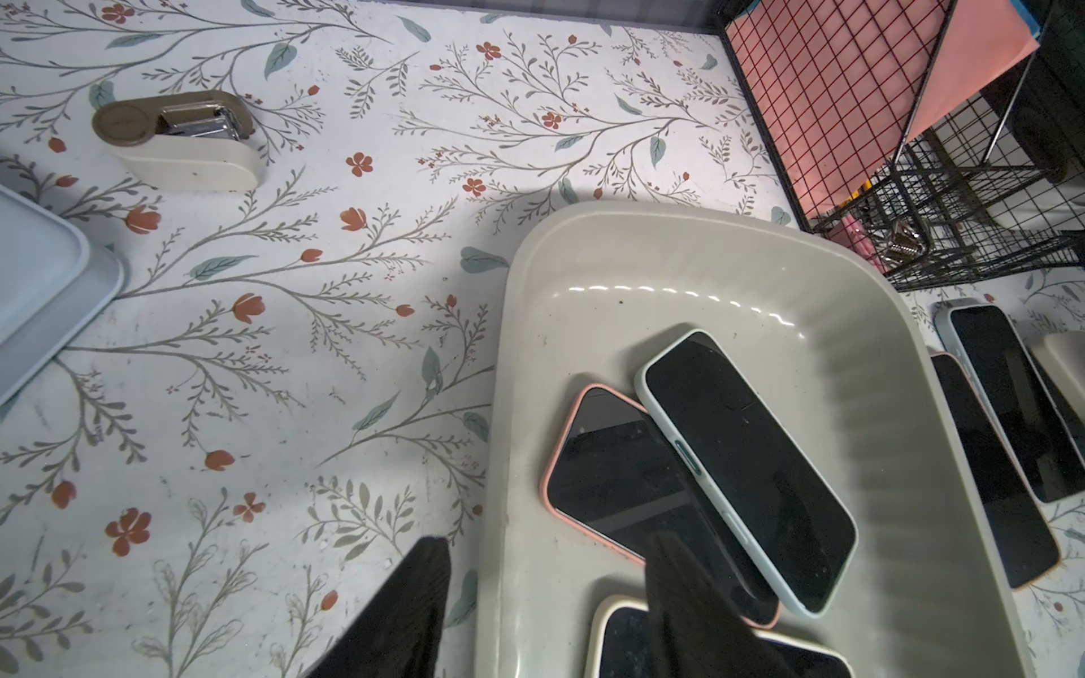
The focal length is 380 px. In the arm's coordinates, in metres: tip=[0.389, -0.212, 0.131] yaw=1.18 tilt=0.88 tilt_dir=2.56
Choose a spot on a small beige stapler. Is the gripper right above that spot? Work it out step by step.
Small beige stapler: at (175, 137)
Going straight down, the gripper lands at: (493, 528)
Offset right in the picture ≈ -0.179 m
Offset up in the picture ≈ 0.179 m
Picture right, in the arm's axes = (cos(yaw), sin(yaw)) = (cos(1.18), sin(1.18)) = (0.381, 0.925)
Picture up, in the arm's axes = (-sin(yaw), cos(yaw)) = (-0.925, 0.381)
Move = offset right × picture right + offset up × picture up = -0.179 × (0.381, 0.925) + 0.179 × (-0.925, 0.381) = (-0.234, -0.097) m
New position = tip + move = (0.389, -0.212) + (-0.234, -0.097) = (0.155, -0.309) m
Distance to move = √((-0.234)² + (-0.097)²) = 0.253 m
Lined up (within 0.02 m)? 0.253 ≥ 0.02, so no
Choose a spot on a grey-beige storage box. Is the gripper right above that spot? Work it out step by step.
Grey-beige storage box: at (529, 352)
Going straight down, the gripper lands at: (493, 528)
Offset right in the picture ≈ 0.017 m
Offset up in the picture ≈ 0.092 m
Picture right, in the arm's axes = (cos(yaw), sin(yaw)) = (cos(1.18), sin(1.18)) = (0.381, 0.925)
Picture up, in the arm's axes = (-sin(yaw), cos(yaw)) = (-0.925, 0.381)
Move = offset right × picture right + offset up × picture up = 0.017 × (0.381, 0.925) + 0.092 × (-0.925, 0.381) = (-0.079, 0.051) m
New position = tip + move = (0.389, -0.212) + (-0.079, 0.051) = (0.310, -0.161) m
Distance to move = √((-0.079)² + 0.051²) = 0.094 m
Lined up (within 0.02 m)? 0.094 ≥ 0.02, so no
